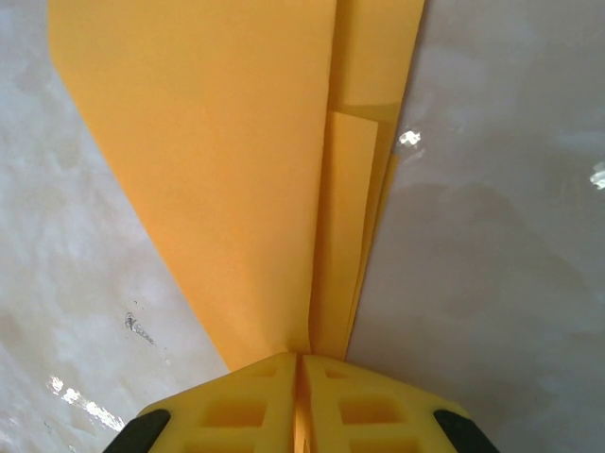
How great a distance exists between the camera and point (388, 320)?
78 millimetres

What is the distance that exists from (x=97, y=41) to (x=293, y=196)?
2.53 inches

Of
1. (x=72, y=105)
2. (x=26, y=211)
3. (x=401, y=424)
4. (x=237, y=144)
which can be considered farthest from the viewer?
(x=26, y=211)

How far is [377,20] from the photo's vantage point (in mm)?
63

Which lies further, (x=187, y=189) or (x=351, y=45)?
(x=187, y=189)

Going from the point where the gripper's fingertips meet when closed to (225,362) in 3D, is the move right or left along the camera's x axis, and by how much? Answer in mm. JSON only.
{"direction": "left", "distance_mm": 21}

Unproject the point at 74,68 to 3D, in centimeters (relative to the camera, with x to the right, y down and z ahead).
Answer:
(-6.0, -4.2, 9.6)

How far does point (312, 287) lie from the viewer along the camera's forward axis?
81 mm

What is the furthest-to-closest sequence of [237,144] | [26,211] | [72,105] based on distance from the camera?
[26,211], [72,105], [237,144]

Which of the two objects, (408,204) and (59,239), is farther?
(59,239)

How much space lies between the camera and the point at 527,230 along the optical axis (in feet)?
0.210

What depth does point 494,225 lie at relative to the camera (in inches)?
2.59

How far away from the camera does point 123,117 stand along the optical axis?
0.094 m

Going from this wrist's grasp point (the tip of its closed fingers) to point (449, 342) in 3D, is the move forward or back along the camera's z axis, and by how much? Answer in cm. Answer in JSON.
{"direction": "back", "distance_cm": 1.9}

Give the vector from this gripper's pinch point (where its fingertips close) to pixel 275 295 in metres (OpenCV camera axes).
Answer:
(-0.007, -0.020, -0.008)

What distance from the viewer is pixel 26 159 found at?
0.377 feet

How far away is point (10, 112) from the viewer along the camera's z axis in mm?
112

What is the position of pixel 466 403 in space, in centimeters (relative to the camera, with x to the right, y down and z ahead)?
(3.4, 3.6, 7.6)

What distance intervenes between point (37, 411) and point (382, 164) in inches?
6.85

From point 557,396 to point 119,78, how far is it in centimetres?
11.7

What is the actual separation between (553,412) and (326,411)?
1.73 inches

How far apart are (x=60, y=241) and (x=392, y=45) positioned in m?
0.114

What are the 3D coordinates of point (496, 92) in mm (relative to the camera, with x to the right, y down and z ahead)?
(32, -23, 61)

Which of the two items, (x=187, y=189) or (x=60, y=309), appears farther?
(x=60, y=309)

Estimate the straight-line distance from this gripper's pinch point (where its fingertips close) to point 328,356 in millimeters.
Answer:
11

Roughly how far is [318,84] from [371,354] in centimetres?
5.8

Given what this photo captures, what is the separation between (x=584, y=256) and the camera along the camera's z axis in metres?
0.061
